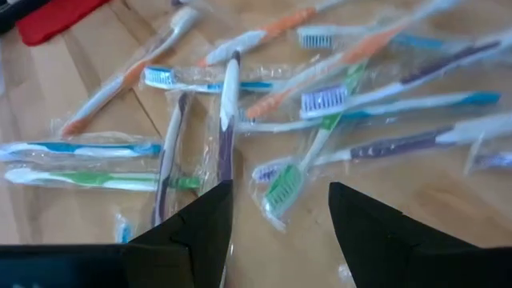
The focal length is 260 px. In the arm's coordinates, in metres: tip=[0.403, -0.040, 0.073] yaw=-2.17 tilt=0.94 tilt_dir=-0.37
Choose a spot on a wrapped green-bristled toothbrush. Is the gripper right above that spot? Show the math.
Wrapped green-bristled toothbrush: at (292, 172)
Going straight down, the gripper lands at: (304, 225)
Gap right in the picture ≈ -0.001 m
Gap up in the picture ≈ 0.027 m
Picture right, in the arm's axes = (cos(yaw), sin(yaw)) = (cos(-2.17), sin(-2.17)) = (-0.564, -0.826)
Picture up, in the arm's axes = (-sin(yaw), cos(yaw)) = (0.826, -0.564)
Move = gap right × picture right + gap up × picture up = -0.001 × (-0.564, -0.826) + 0.027 × (0.826, -0.564) = (0.023, -0.014) m
Goal = tip + move = (0.403, -0.040) + (0.023, -0.014) = (0.426, -0.054) m
Distance to move = √(0.023² + (-0.014)²) = 0.027 m
Lined up (within 0.02 m)? 0.027 ≥ 0.02, so no
